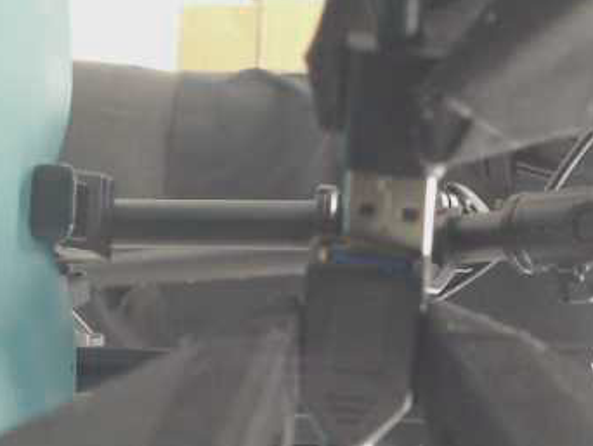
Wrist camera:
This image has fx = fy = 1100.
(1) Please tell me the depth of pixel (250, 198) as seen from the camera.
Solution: 86.5cm
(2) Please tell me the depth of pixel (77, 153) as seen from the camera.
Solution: 85.1cm
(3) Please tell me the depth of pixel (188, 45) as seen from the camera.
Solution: 356.3cm
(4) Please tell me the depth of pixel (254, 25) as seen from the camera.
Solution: 356.4cm
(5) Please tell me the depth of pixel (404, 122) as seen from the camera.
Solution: 16.1cm
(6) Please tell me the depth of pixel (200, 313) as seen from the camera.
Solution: 84.5cm
